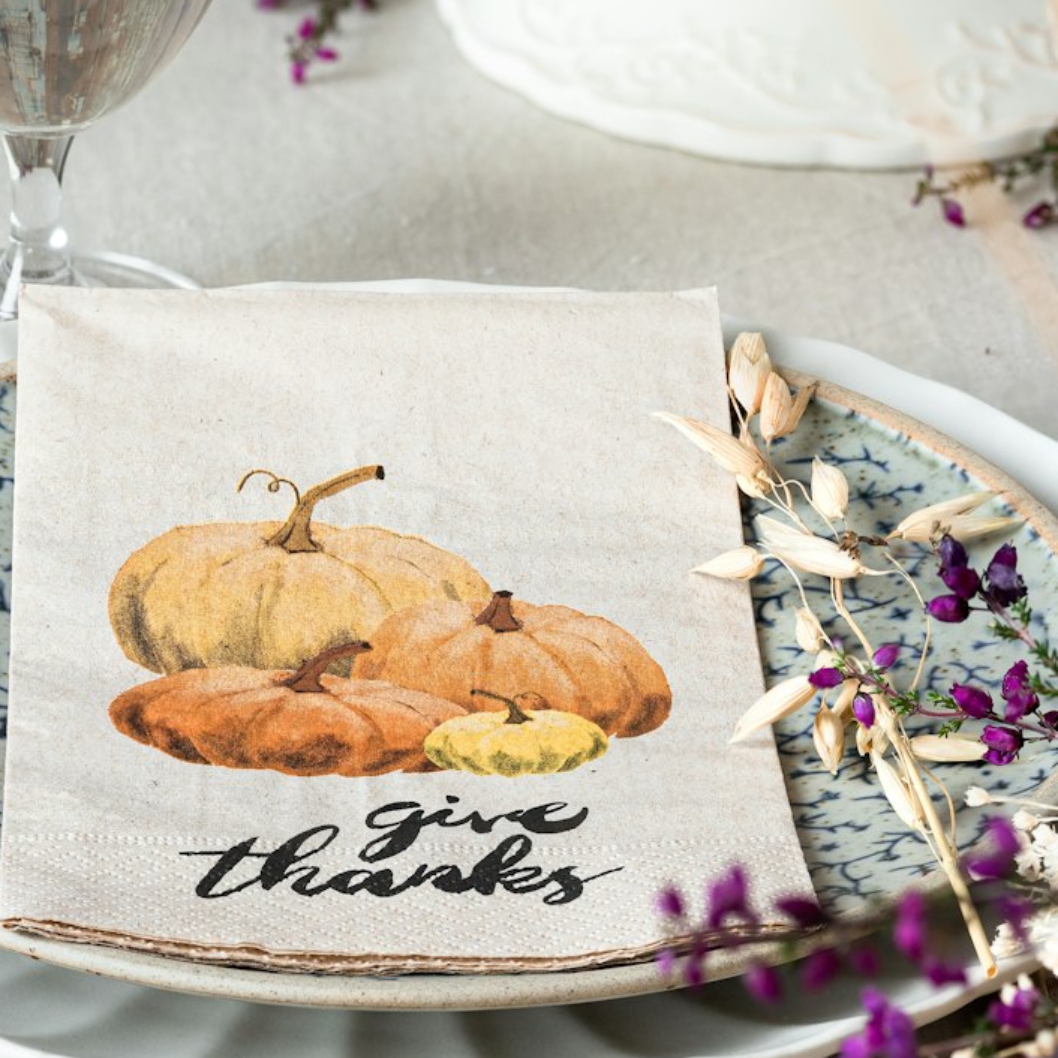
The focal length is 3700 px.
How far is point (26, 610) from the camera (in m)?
0.590
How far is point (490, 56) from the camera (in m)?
0.868
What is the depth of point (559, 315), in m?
0.653
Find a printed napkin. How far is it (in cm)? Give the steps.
Pixel: (378, 627)
Edges: (14, 580), (756, 681)
Span in pixels = √((756 − 14)² + (681 − 580)²) = 749 px
True span ≈ 11.9 cm
Distance from the camera = focal length × true span / span in pixels = 3700 × 11.9 / 749 = 58.8 cm
